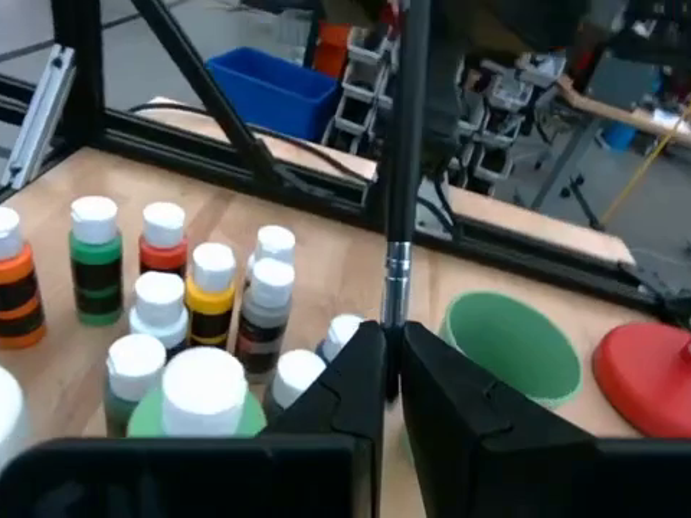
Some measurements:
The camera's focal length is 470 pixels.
How far away from the viewer does the metal ferrule located at (395, 262) sit, in millimeters? Roughly is fine. Format: JSON
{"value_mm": 103}
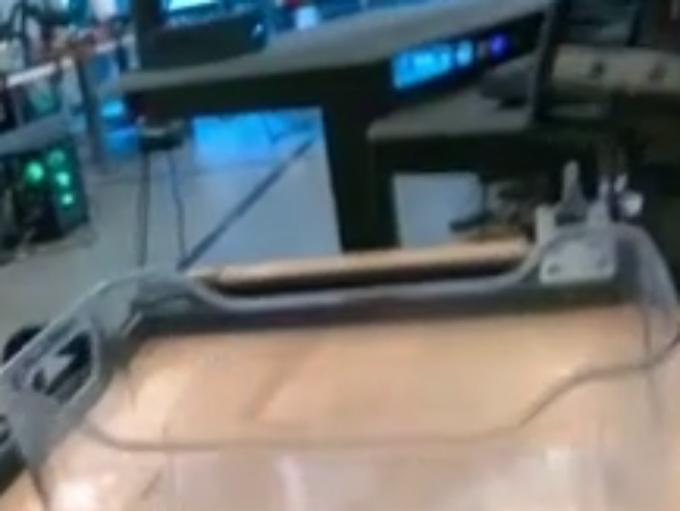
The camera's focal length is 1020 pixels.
How far away from the viewer does the surface at (427, 192) sit, in millimeters? Roughly is fine. Format: JSON
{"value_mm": 1143}
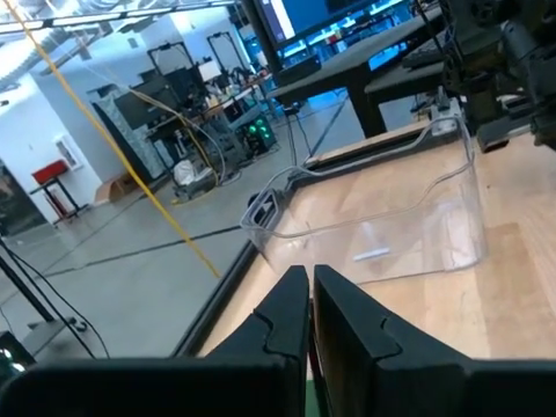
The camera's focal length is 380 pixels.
How far away from the viewer does the surface at (292, 92) sit, in millimeters? Roughly is fine. Format: JSON
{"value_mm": 1266}
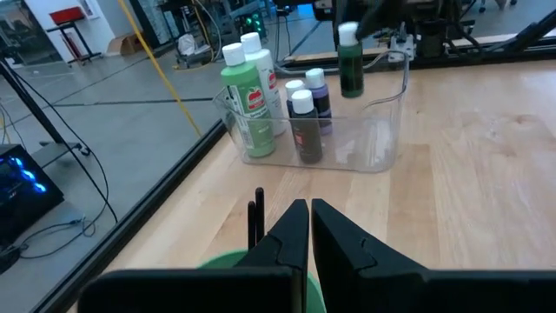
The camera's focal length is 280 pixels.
How far away from the viewer does the surface at (237, 231) sit, in millimeters? Roughly is fine. Format: JSON
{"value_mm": 329}
